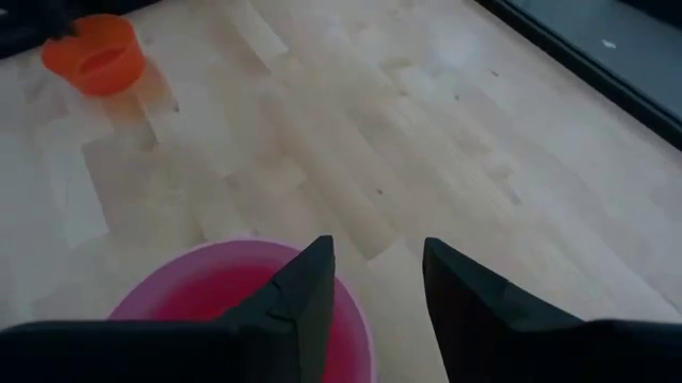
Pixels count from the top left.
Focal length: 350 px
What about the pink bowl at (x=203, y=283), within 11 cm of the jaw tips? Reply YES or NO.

NO

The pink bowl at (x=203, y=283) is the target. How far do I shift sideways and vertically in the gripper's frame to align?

left 10.2 cm / down 7.7 cm

